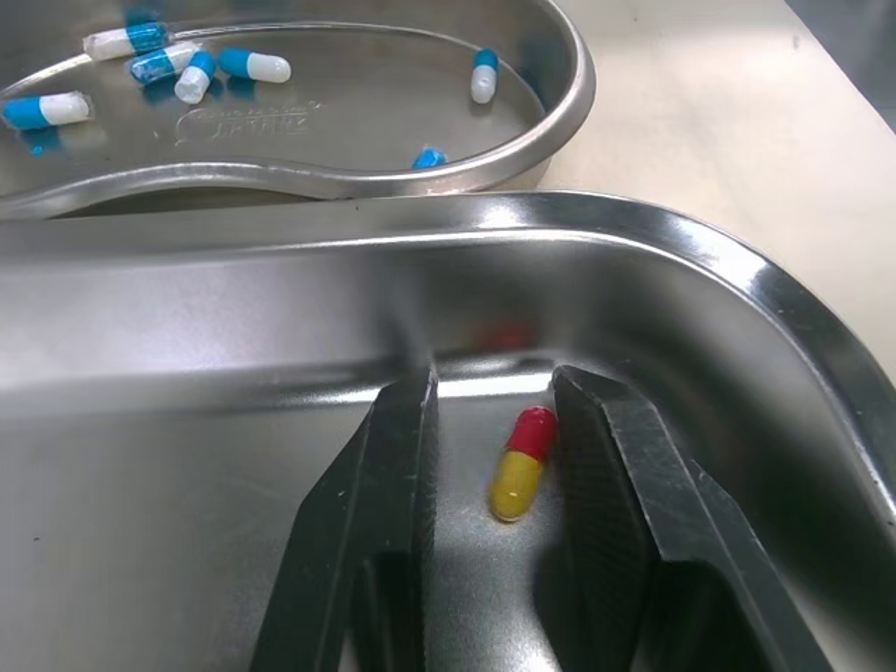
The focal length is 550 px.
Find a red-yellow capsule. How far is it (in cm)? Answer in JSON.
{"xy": [514, 486], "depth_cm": 9.4}
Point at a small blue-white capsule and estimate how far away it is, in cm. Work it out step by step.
Location: (191, 87)
Edge pixels: (183, 101), (210, 53)
Apparent size = sqrt((210 - 183)**2 + (101 - 53)**2) = 55 px
Actual size ~ 1.7 cm
Depth = focal length * actual size / apparent size = 550 * 1.7 / 55 = 17.0 cm
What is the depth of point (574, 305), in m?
0.10
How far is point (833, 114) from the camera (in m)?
0.16
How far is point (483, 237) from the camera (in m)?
0.10
